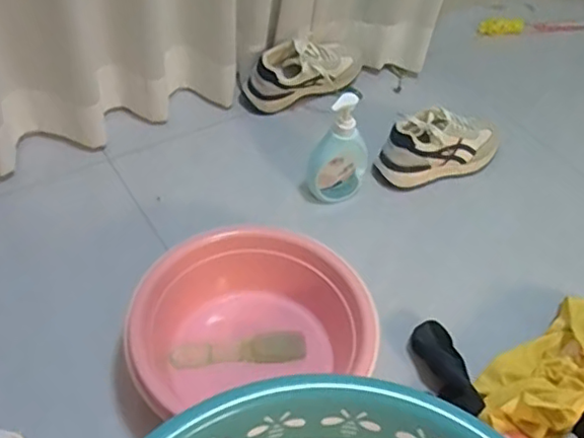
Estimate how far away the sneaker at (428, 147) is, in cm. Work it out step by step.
Edges: (373, 163), (497, 133)
True span parallel to the image plane ≈ 24.0 cm
Apparent span = sqrt((497 - 373)^2 + (163 - 133)^2) = 128 px
Focal length ≈ 620 px
Distance = focal length * true span / apparent span = 620 * 24.0 / 128 = 116.2 cm
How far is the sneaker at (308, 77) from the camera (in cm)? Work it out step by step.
Edges: (243, 94), (358, 54)
True span parallel to the image plane ≈ 25.1 cm
Apparent span = sqrt((358 - 243)^2 + (94 - 54)^2) = 122 px
Distance = focal length * true span / apparent span = 620 * 25.1 / 122 = 127.6 cm
